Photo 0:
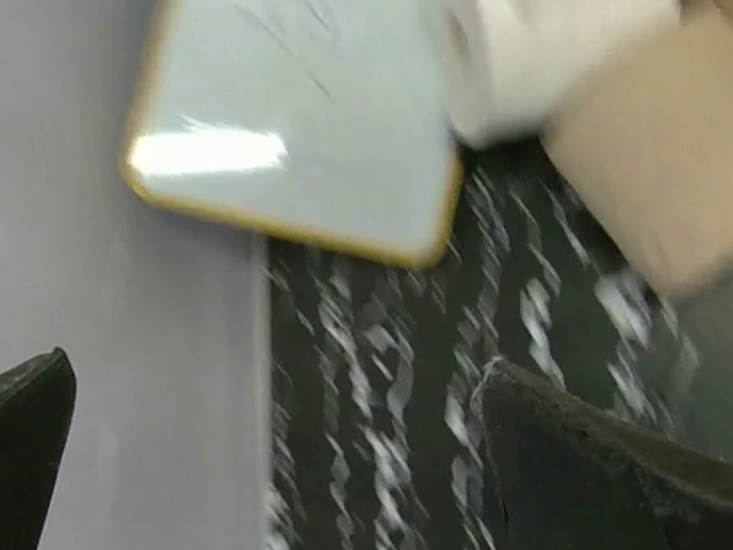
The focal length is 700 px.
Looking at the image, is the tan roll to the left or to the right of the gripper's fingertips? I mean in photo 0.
Right.

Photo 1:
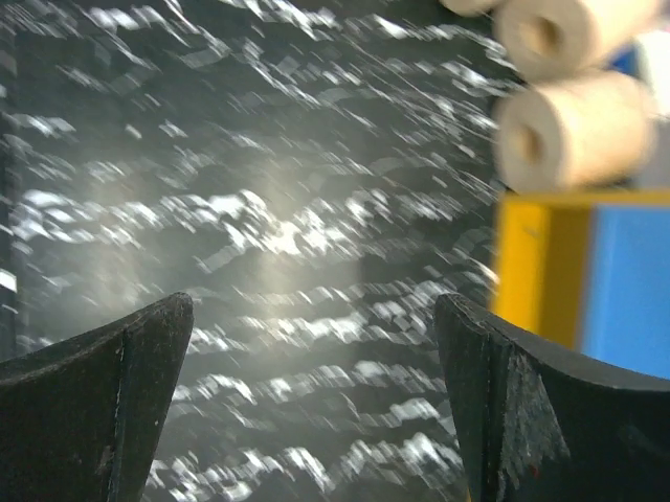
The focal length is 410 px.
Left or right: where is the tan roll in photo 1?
Right.

